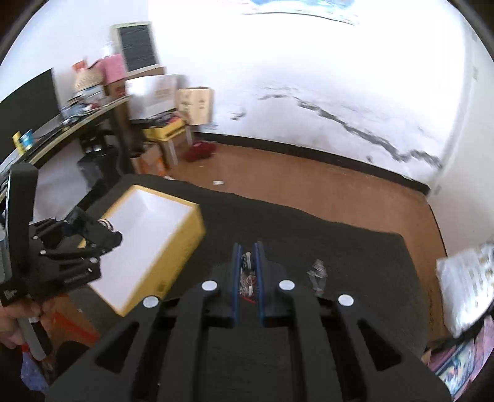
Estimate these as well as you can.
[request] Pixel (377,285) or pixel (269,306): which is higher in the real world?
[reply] It's pixel (269,306).
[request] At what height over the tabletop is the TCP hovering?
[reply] The drop is 298 mm.
